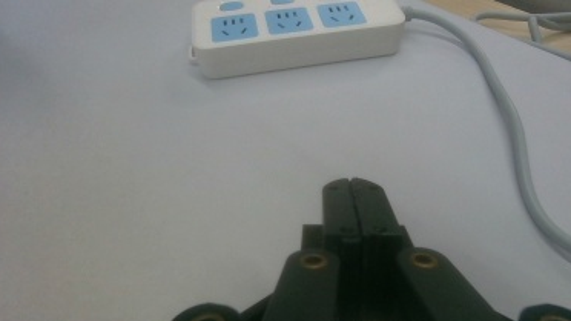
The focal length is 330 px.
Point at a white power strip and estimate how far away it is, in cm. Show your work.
Location: (257, 36)
Edges: (192, 39), (399, 39)
Size in pixels = 399 - 192 = 207 px
True size ≈ 16.2 cm
Depth = focal length · true size / size in pixels = 330 · 16.2 / 207 = 25.8 cm
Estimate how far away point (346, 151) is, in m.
0.227
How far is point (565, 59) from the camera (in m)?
0.287
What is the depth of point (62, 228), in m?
0.193
